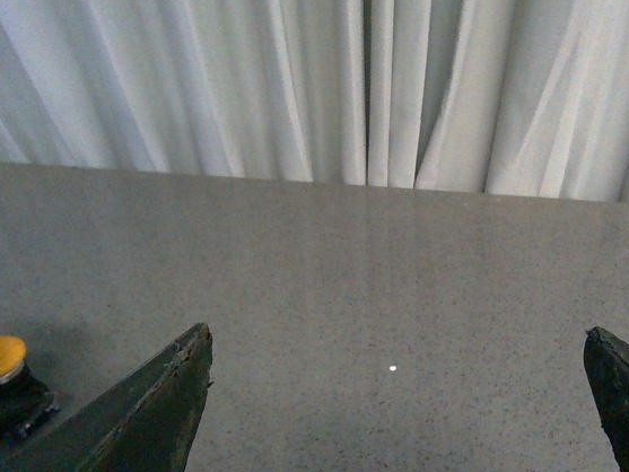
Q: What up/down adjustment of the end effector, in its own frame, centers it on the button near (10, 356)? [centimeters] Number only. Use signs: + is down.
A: 17.1
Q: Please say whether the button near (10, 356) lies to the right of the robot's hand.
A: no
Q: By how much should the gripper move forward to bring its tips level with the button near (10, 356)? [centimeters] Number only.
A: 16.4
